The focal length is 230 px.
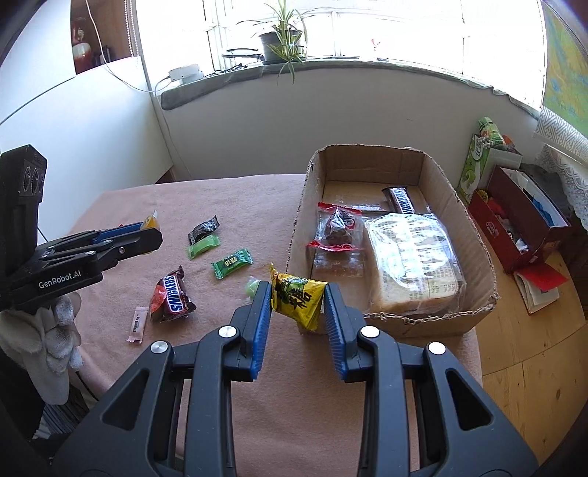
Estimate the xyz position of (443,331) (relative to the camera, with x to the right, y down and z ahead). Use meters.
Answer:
(0.123, 0.083, 0.146)

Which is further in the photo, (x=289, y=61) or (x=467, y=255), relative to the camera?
(x=289, y=61)

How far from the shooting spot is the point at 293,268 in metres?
0.177

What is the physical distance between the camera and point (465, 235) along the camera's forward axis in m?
0.183

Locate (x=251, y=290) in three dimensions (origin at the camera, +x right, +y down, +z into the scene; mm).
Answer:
(-43, 57, 214)

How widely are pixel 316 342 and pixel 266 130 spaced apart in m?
0.695

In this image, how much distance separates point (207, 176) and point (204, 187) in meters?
0.522

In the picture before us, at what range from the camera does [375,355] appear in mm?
63

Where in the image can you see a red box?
(521, 219)

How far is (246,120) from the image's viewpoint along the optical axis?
689 millimetres

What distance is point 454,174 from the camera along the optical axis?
0.701 metres

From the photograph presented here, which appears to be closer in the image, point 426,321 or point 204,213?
point 426,321

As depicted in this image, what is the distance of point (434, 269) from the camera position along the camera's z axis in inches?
6.38

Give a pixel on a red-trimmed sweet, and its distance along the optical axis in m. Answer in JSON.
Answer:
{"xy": [336, 229], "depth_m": 0.227}

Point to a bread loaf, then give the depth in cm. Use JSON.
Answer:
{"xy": [413, 259], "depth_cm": 17.6}

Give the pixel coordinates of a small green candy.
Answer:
[252,286]

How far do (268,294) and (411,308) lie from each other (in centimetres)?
12.1

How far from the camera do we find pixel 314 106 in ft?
2.074

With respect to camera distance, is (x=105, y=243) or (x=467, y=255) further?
(x=467, y=255)

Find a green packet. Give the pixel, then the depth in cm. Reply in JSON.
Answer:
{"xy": [232, 262], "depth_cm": 25.2}

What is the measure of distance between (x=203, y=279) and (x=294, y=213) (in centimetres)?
14.9

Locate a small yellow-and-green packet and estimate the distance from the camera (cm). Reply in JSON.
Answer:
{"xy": [298, 298], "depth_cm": 11.4}

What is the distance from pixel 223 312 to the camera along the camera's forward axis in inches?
8.30
